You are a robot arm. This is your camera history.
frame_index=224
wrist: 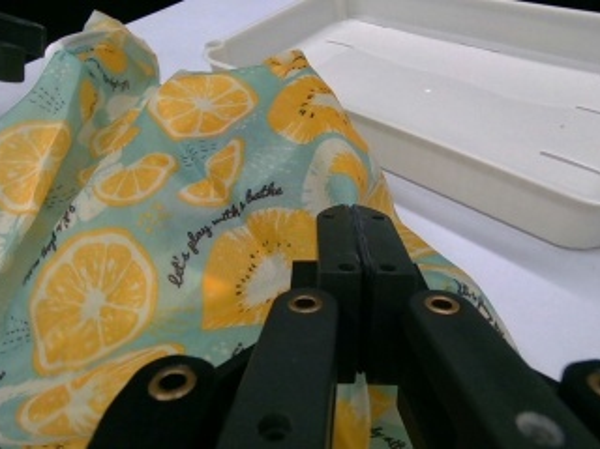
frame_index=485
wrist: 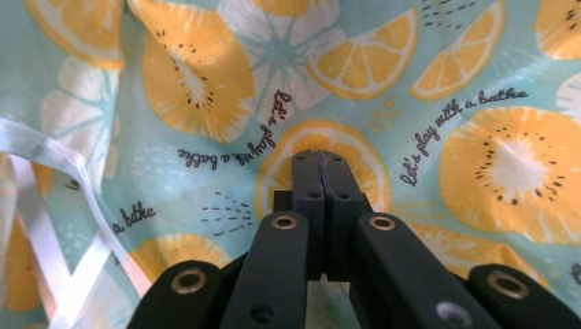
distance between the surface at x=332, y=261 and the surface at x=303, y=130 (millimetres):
68
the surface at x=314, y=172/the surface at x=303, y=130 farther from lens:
surface at x=303, y=130
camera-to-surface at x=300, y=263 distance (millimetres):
59
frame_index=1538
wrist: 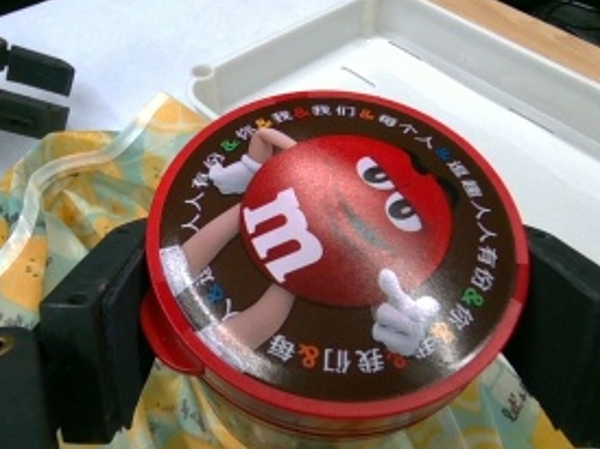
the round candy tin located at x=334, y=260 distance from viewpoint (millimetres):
81
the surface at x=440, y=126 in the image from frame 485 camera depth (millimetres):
131
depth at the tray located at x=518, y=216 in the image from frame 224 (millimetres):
206
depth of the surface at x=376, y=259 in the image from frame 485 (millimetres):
61
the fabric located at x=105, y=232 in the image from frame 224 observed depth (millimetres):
160
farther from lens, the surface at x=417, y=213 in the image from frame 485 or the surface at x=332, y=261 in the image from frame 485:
surface at x=417, y=213 in the image from frame 485
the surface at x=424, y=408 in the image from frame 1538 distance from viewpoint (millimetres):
71
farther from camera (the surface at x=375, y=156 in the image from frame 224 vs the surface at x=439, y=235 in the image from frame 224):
surface at x=375, y=156 in the image from frame 224
